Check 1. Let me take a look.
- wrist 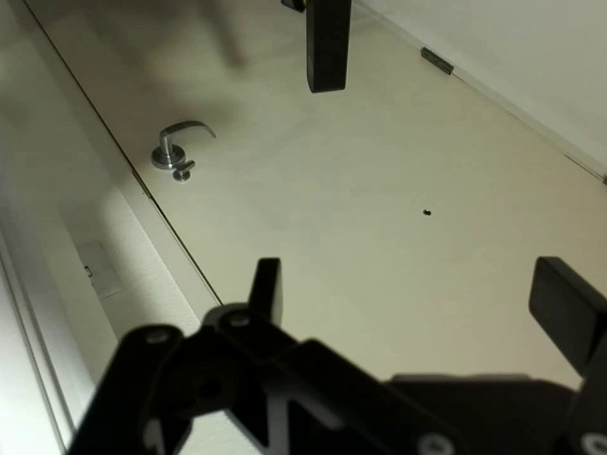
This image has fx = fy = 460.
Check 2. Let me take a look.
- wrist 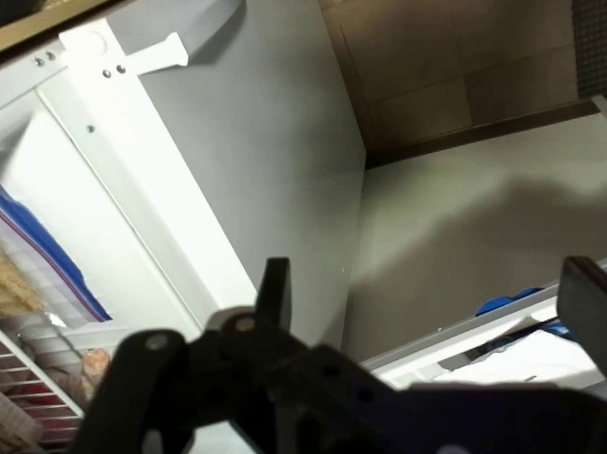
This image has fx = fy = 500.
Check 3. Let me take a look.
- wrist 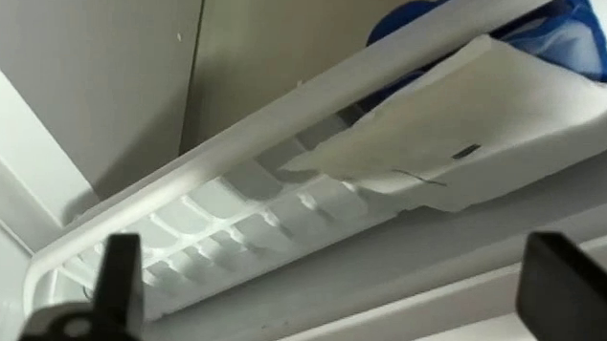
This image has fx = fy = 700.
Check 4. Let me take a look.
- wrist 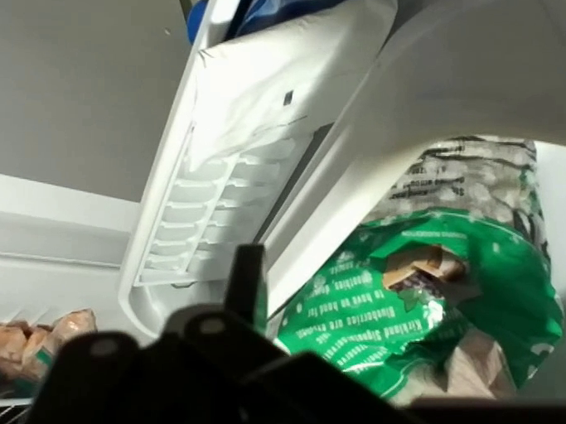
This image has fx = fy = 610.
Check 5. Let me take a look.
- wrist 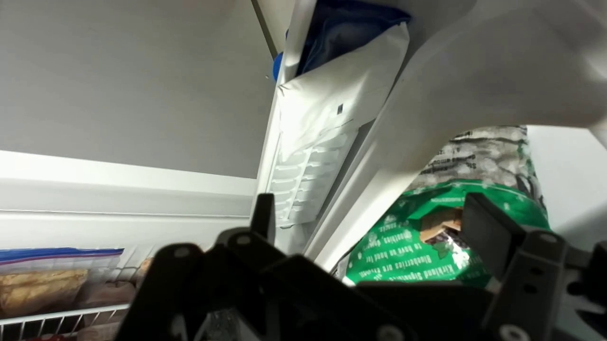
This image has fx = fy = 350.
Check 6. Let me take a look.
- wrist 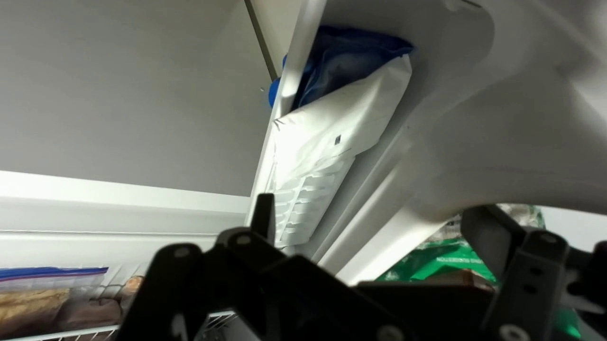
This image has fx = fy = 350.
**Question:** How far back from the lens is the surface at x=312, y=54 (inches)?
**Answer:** 11.9 inches

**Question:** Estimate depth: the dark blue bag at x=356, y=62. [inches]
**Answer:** 12.2 inches

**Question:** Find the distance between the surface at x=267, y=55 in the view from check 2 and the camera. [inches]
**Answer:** 39.3 inches

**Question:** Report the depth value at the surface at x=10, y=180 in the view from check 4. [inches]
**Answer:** 26.5 inches

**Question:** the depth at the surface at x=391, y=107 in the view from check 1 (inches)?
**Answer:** 48.2 inches

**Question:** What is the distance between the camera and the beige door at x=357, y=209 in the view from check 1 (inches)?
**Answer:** 38.1 inches

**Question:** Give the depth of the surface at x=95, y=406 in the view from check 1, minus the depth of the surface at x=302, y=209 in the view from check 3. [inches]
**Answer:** -16.6 inches

